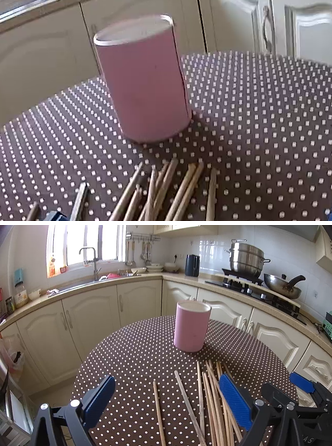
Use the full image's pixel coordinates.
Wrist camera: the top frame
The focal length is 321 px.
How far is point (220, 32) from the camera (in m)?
1.149
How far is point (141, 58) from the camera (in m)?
0.284
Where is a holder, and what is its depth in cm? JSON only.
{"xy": [142, 79], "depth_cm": 29.5}
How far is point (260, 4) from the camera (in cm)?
89.4
